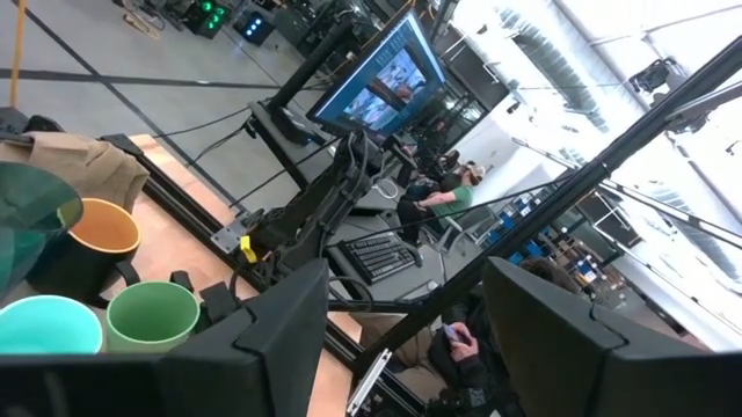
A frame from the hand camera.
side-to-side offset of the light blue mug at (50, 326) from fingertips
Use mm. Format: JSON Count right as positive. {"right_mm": -336}
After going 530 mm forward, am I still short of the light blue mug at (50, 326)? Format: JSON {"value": false}
